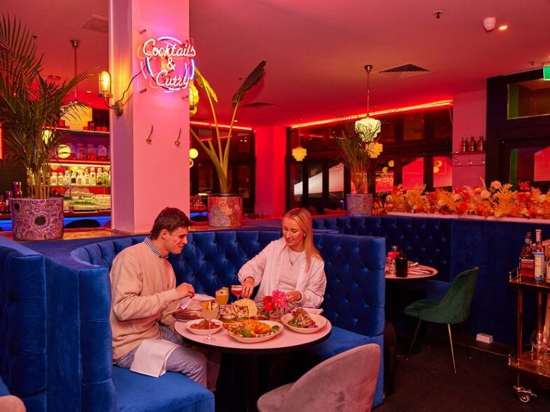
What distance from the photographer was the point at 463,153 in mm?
8636

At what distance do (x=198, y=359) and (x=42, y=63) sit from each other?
5.84 metres

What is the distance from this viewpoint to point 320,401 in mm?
1746

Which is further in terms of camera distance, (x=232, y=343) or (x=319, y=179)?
(x=319, y=179)

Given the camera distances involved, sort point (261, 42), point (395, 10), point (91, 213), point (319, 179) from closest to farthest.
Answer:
1. point (395, 10)
2. point (261, 42)
3. point (91, 213)
4. point (319, 179)

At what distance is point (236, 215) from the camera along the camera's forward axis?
13.6ft

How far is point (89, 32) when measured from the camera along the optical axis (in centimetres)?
540

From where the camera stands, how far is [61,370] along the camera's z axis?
76.6 inches

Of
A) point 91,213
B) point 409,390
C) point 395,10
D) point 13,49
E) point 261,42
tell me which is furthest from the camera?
point 91,213

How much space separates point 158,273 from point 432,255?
3.77 metres

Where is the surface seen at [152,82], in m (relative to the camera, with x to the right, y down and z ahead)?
(-1.03, -1.04, 3.65)

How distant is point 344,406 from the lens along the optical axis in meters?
1.78

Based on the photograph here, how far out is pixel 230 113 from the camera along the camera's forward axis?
36.6 ft

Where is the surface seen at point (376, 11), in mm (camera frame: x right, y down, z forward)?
(1140, -2189, 4907)

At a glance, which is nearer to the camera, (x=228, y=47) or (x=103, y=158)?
(x=228, y=47)

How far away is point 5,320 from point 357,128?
16.4 feet

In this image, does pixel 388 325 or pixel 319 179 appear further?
pixel 319 179

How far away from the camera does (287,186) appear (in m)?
13.9

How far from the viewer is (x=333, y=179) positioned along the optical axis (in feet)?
41.7

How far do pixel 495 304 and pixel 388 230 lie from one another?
1.54 m

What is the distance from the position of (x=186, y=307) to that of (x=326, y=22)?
3.90 m

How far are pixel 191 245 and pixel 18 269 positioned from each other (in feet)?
5.31

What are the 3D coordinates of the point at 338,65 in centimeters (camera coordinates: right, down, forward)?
(102, -224, 699)
